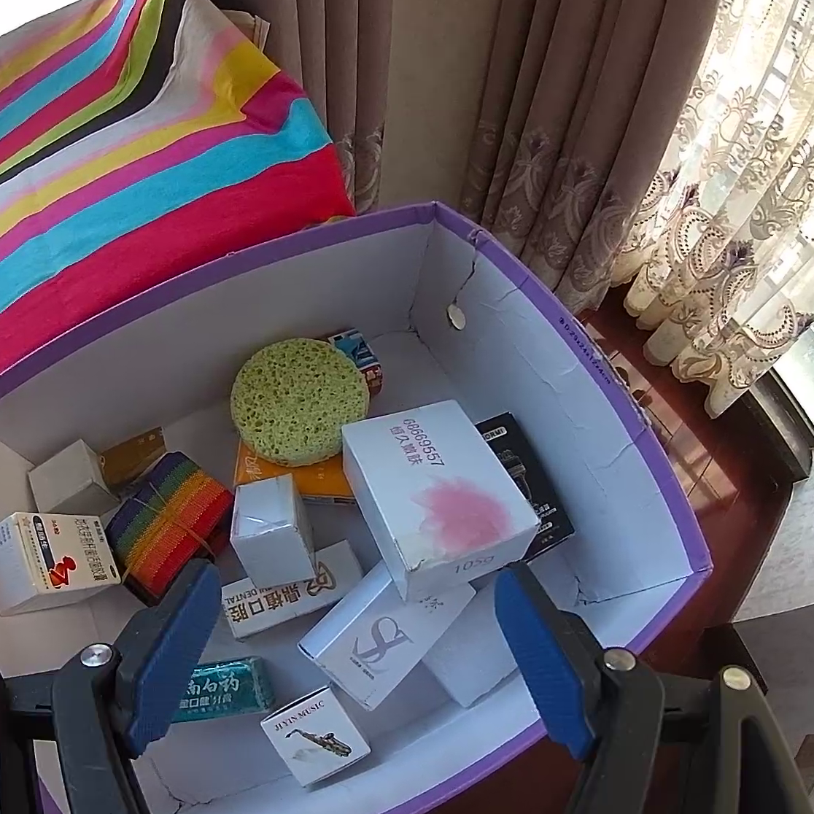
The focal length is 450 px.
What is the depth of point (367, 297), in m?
0.280
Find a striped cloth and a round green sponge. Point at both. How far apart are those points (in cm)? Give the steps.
Striped cloth: pixel (122, 143), depth: about 28.3 cm
Round green sponge: pixel (292, 400), depth: about 25.9 cm
Difference across the image: about 28.5 cm
Depth difference = 28.3 - 25.9 = 2.4 cm
Straight-line distance = sqrt(difference across the image^2 + depth difference^2) = sqrt(28.5^2 + 2.4^2) = 28.6 cm
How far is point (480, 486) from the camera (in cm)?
20.9
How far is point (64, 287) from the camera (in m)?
0.221
